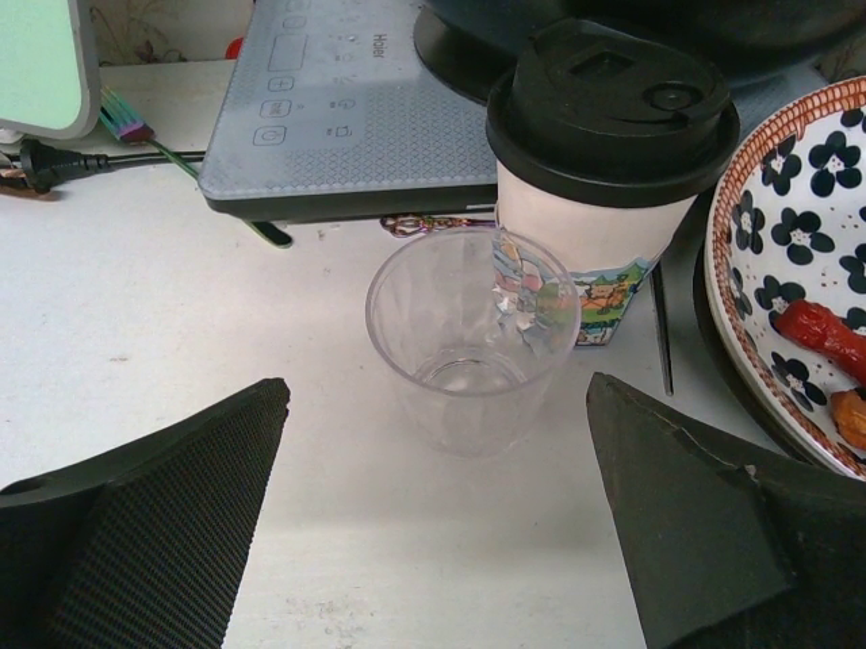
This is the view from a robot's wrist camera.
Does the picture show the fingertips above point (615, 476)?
yes
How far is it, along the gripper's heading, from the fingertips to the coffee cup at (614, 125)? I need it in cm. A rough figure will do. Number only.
7
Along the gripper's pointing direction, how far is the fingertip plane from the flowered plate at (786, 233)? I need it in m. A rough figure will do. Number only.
0.10
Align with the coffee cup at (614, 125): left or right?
right
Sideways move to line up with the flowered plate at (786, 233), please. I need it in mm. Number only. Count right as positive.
+164
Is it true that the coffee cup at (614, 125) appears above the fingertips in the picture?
yes
